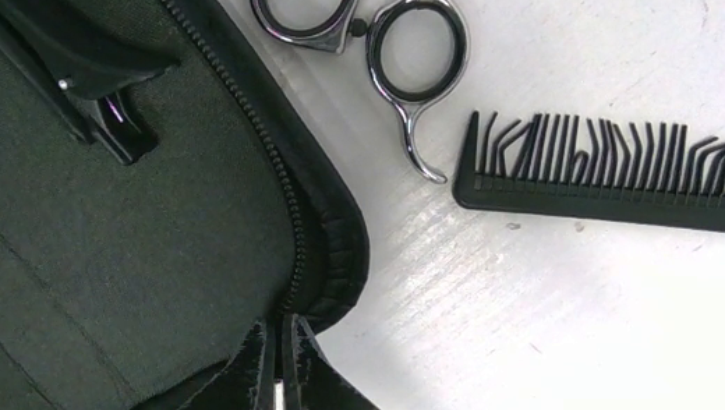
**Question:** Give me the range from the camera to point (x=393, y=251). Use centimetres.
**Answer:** Approx. 16 centimetres

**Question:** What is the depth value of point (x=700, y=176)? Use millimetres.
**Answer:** Approx. 162 millimetres

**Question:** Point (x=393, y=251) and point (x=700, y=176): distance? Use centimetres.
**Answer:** Approx. 8 centimetres

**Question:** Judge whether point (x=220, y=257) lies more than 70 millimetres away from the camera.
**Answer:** Yes

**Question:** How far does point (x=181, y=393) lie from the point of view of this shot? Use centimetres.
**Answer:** Approx. 17 centimetres

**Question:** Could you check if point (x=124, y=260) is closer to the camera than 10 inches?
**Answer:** Yes

